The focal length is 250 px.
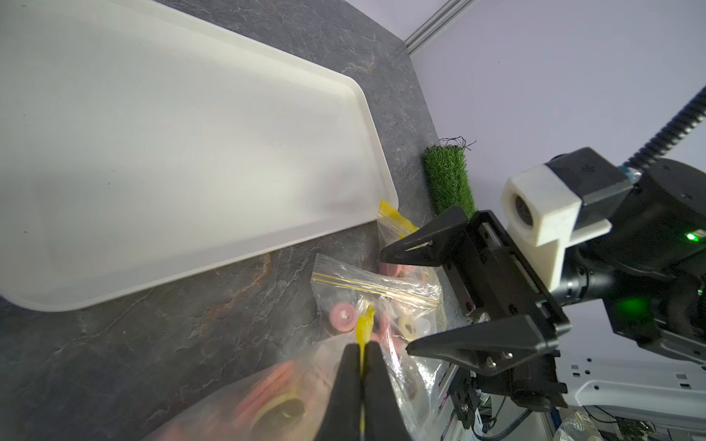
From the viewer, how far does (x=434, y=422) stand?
14.43 inches

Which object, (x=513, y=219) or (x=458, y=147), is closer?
(x=513, y=219)

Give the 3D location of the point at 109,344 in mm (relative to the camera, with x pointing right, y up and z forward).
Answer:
(-160, -77, 160)

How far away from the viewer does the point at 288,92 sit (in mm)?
324

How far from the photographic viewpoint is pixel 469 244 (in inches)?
7.74

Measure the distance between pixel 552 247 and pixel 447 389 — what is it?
37.1cm

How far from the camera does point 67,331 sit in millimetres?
150

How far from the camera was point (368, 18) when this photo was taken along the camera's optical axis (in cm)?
58.1

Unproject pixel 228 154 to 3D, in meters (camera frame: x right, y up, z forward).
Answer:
(-0.126, 0.059, 0.246)

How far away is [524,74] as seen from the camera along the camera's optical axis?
2.002 feet

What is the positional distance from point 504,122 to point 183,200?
0.728 m

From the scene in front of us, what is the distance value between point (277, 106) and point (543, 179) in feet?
0.937

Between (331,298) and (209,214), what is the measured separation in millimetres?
143

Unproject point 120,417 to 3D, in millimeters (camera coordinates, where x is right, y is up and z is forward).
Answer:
(-148, -118, 156)

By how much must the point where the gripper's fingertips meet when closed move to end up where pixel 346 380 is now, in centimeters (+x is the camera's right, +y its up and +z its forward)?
(-0.3, 0.6, -2.2)

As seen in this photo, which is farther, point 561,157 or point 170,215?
point 170,215

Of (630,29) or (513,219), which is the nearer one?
(513,219)

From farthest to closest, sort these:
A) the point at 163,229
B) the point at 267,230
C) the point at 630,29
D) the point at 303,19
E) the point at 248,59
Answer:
1. the point at 630,29
2. the point at 303,19
3. the point at 248,59
4. the point at 267,230
5. the point at 163,229

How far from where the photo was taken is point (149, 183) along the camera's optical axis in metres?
0.194

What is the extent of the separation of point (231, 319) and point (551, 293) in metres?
0.245

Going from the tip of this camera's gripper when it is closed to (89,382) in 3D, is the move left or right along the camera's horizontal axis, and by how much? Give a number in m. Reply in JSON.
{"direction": "left", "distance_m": 0.162}

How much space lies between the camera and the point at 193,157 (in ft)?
0.729

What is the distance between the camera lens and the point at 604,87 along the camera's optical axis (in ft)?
1.747

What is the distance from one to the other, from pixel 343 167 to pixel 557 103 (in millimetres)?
571

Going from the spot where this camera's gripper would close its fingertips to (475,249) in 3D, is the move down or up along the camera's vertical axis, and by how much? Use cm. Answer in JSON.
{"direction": "up", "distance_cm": 2.8}

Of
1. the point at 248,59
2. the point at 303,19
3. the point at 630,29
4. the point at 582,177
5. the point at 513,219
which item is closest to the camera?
the point at 582,177

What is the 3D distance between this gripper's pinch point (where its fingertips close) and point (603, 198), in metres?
0.124
